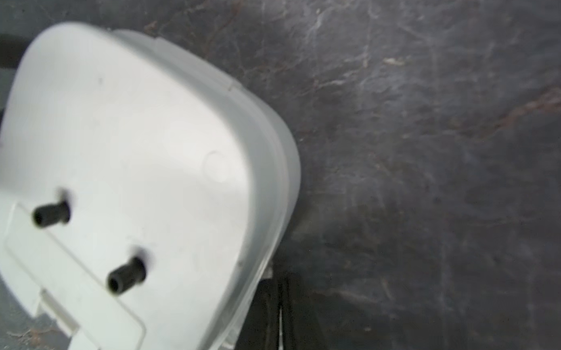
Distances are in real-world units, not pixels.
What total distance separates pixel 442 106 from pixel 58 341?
215 millimetres

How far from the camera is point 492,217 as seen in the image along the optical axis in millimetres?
82

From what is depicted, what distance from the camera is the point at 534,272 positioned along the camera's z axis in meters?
0.081

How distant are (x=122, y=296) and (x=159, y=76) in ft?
0.197

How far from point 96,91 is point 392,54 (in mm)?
89

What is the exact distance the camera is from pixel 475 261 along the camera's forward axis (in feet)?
0.279

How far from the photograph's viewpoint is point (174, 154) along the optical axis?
7.0cm

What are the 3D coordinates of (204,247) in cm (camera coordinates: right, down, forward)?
(-2.0, 1.7, 7.2)

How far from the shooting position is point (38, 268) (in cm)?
9.3

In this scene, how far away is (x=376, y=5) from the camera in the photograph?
8.2cm

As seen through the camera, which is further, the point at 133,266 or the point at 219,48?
the point at 219,48

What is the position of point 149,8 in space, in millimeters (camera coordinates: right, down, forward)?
(-56, -67, 110)

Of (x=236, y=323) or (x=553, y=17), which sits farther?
(x=236, y=323)

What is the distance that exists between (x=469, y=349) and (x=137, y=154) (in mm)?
113

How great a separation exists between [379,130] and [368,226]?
0.031m

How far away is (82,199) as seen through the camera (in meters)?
0.082

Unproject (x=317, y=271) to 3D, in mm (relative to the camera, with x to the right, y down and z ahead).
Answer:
(14, 32, 102)

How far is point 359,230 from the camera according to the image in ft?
0.313

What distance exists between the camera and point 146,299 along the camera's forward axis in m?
0.080

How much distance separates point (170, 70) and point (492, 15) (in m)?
0.091
